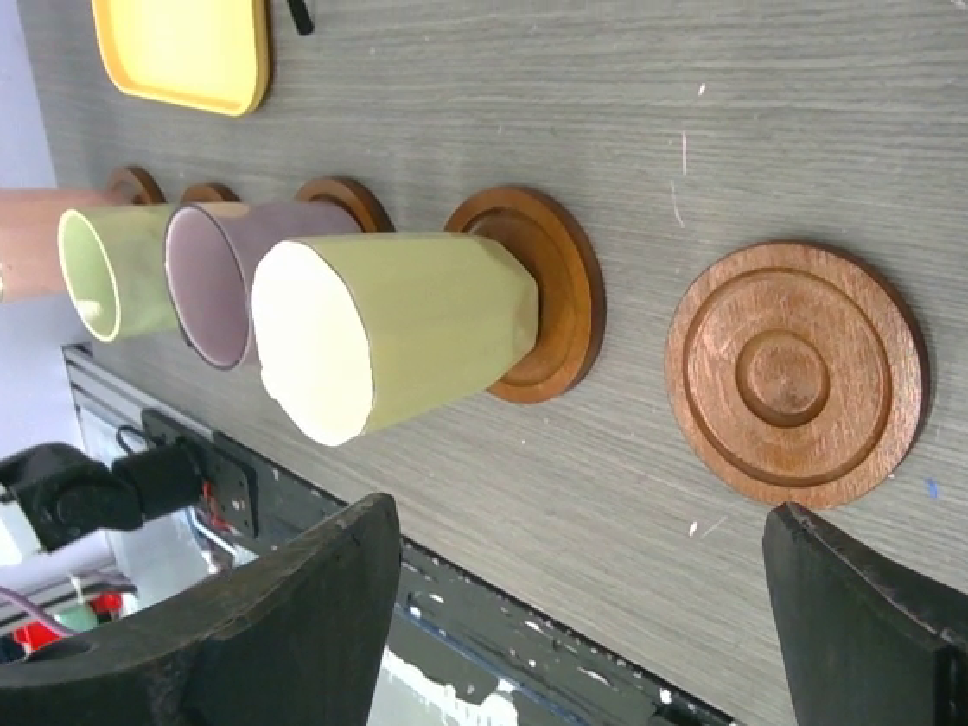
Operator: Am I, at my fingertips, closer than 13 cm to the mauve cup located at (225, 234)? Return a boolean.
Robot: False
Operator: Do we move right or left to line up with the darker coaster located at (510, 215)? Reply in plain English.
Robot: For the darker coaster located at (510, 215), it's left.
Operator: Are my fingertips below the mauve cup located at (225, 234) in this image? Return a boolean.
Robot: True.
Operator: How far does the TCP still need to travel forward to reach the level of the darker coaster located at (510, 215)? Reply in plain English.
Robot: That'd be 22.8 cm.
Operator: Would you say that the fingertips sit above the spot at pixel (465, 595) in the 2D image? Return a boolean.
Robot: True.
